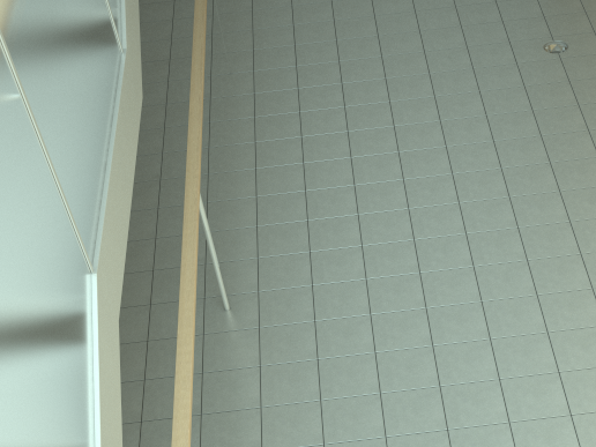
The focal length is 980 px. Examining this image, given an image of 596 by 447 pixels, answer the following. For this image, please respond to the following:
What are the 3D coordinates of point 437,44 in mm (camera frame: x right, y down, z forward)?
(1074, -1295, 8212)

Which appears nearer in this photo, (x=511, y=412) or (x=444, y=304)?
(x=511, y=412)

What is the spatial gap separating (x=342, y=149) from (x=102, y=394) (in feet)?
13.5

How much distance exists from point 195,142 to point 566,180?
2.40 metres

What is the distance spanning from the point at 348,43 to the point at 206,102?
1249 millimetres

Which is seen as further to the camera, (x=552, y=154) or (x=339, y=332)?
(x=552, y=154)

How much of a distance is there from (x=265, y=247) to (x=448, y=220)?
1158 mm

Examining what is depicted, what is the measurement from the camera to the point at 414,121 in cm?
739

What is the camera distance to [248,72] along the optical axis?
821cm

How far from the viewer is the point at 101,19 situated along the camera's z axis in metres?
4.56

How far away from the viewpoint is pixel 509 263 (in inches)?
236

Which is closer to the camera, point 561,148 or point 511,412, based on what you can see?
point 511,412

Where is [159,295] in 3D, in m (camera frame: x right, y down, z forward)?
(-0.83, 0.43, 6.19)

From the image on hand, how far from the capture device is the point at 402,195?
6694 mm

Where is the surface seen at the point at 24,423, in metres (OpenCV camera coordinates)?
(-0.72, 0.51, 2.64)

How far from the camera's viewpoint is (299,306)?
593cm

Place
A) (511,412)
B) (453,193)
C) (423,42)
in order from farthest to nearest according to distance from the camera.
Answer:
(423,42), (453,193), (511,412)

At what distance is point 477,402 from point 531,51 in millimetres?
3647

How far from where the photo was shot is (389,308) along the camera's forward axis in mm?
5810

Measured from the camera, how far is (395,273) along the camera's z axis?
19.9ft

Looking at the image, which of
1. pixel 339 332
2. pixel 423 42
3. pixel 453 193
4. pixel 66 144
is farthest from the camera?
pixel 423 42

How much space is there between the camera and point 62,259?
10.8ft

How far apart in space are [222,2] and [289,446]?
5031 millimetres
